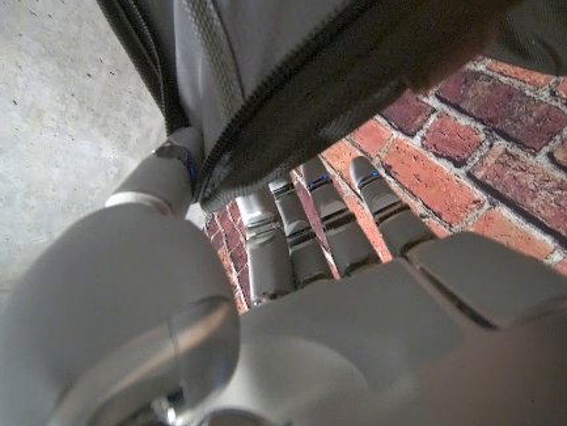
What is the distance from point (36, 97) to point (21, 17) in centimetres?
17.2

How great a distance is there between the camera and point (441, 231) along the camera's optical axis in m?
0.47

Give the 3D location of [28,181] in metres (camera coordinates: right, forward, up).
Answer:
(-0.768, 0.862, 0.087)

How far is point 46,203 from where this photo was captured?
930 millimetres

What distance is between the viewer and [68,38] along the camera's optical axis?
27.96 inches

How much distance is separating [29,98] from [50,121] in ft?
0.22

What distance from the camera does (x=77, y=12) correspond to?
2.264 feet

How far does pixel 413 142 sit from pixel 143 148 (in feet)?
2.74

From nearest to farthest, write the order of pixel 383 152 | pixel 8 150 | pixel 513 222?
pixel 513 222
pixel 383 152
pixel 8 150

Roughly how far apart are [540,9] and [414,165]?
334 mm

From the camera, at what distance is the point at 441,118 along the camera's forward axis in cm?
50.3

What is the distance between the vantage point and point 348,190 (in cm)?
61.4

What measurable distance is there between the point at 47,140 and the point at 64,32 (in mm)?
285

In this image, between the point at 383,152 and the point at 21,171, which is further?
the point at 21,171

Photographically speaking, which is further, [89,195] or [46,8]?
[89,195]

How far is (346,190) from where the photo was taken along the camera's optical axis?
0.62m

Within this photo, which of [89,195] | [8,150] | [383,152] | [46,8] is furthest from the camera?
[89,195]

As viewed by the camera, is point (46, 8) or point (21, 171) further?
point (21, 171)

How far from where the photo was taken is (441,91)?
512mm

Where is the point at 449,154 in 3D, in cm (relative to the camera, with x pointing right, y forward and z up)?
(27.3, 48.4, 8.9)

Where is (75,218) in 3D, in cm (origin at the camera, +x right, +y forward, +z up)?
(-72.9, 100.7, -1.7)

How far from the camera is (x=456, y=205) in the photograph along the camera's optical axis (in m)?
0.46

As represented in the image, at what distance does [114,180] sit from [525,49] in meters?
1.08
